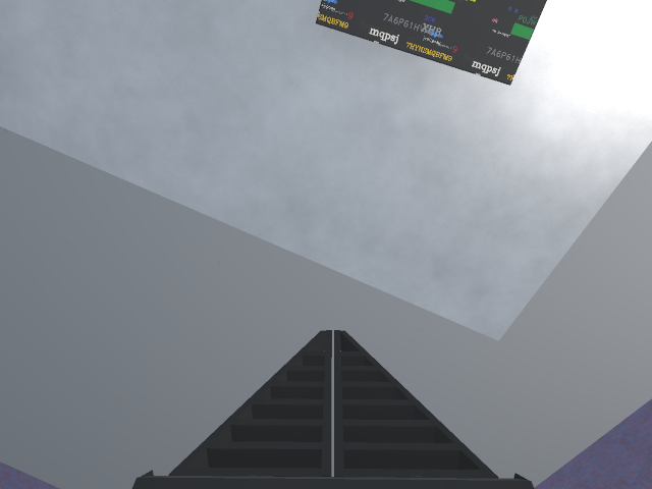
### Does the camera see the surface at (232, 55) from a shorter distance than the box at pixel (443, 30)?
no

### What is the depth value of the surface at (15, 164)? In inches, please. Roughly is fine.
16

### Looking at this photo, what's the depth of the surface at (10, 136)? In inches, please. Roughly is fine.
16

